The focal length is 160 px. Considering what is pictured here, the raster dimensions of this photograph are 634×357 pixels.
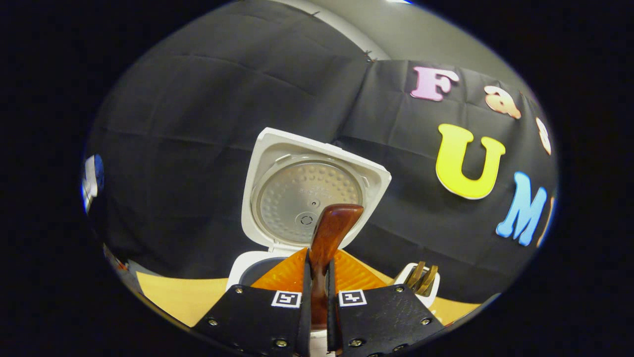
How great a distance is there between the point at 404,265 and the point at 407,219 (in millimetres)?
247

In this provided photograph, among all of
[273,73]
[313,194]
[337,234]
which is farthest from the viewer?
[273,73]

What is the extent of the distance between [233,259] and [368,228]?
0.867 m

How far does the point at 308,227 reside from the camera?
11.05 inches

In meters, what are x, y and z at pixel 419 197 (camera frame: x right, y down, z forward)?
(0.420, 0.077, 0.556)

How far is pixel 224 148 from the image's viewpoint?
698 mm

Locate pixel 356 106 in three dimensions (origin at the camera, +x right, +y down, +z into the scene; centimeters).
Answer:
(21.8, -47.7, 79.1)

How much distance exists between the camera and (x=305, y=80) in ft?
2.258

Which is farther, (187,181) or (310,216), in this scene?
(187,181)

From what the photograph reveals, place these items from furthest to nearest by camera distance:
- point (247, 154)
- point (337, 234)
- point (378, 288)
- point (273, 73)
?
1. point (247, 154)
2. point (273, 73)
3. point (337, 234)
4. point (378, 288)

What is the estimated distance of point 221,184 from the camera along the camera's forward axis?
30.01 inches

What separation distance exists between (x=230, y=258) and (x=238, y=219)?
321mm

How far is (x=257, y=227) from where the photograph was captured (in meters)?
0.250

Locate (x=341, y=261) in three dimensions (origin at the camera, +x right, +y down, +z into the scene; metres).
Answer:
(0.019, 0.072, 0.112)

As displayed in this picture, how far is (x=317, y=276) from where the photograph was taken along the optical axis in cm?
10.3

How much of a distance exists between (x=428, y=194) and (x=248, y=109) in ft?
2.957

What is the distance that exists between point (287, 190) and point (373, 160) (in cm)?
56.6

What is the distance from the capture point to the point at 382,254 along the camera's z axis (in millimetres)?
619

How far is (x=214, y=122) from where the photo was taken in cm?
58.2

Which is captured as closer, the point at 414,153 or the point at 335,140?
the point at 414,153

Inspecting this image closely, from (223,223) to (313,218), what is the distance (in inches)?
30.30

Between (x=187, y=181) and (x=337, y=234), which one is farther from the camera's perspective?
(x=187, y=181)

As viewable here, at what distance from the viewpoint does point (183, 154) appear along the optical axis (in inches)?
22.26
